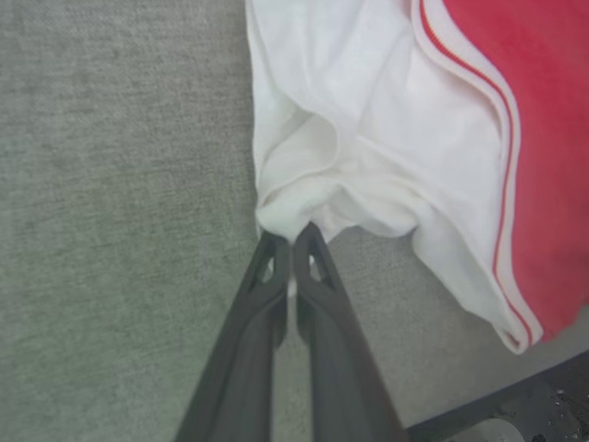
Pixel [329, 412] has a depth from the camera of 6.2 cm.
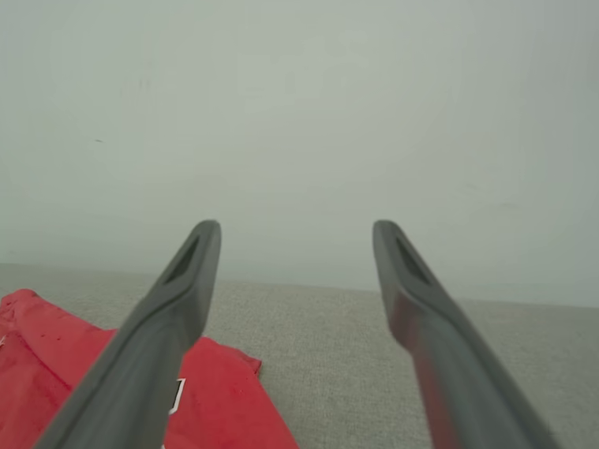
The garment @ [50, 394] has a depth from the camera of 28.1 cm.
